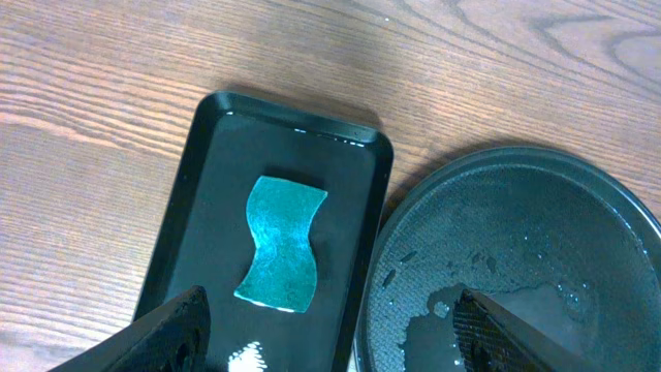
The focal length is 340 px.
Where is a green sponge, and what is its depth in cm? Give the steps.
Location: (279, 284)
Opposite edges: (273, 307), (290, 181)
Apparent size = √((290 - 273)² + (307 - 181)²) = 127 px
Real size ≈ 11.4 cm
Distance = focal length × real size / apparent size = 340 × 11.4 / 127 = 30.5 cm
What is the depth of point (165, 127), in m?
0.341
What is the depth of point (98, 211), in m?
0.324
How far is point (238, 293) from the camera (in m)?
0.297
